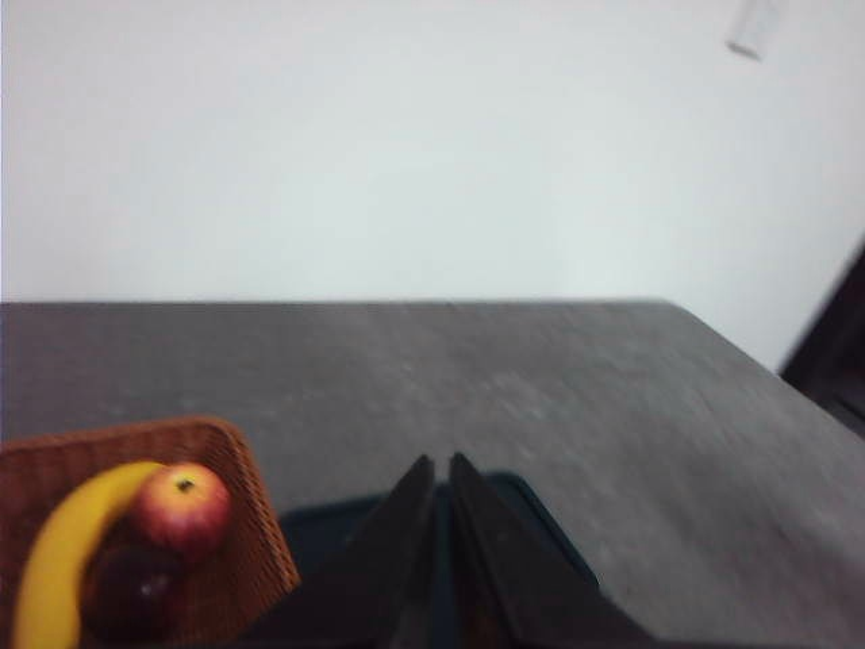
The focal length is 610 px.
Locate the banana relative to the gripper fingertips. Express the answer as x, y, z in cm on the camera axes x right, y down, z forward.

(-24.0, 15.0, 24.6)

